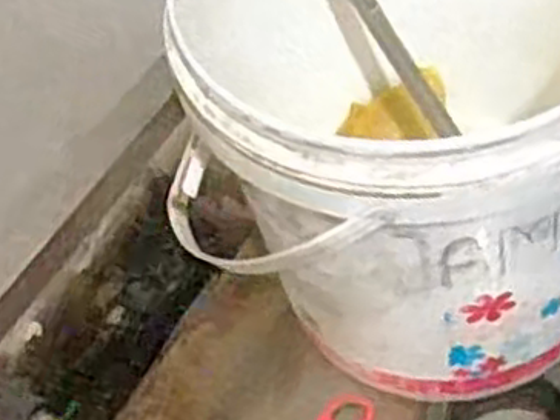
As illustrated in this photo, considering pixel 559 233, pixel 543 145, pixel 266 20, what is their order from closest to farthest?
pixel 543 145 → pixel 559 233 → pixel 266 20

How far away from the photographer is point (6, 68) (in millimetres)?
1151

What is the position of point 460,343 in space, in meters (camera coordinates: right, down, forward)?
(0.120, 0.090, 0.675)

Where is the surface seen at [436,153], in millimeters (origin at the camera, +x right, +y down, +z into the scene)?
(81, -29, 523)

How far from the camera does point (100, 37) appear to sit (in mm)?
1224

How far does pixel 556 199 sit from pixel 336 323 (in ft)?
0.65

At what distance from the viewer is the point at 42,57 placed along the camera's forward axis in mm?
1178

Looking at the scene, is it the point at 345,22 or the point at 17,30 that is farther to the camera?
the point at 17,30

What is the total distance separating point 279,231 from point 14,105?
2.025 feet

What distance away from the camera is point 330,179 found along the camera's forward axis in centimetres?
53.2

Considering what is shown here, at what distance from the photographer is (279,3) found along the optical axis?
750mm

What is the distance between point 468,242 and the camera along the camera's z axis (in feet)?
1.91

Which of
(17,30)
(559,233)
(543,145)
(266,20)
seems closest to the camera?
(543,145)

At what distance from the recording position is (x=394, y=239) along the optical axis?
587mm

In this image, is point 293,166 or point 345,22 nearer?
point 293,166

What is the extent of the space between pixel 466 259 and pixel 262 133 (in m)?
0.15

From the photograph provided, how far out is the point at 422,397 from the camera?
736 millimetres

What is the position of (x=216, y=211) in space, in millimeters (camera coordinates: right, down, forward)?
(-43, 1, 735)

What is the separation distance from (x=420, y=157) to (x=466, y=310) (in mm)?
154

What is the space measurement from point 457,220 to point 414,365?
0.566ft

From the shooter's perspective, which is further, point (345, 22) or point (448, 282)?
point (345, 22)

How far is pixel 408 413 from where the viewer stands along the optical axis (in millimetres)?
737

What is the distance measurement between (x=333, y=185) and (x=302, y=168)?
1.8cm
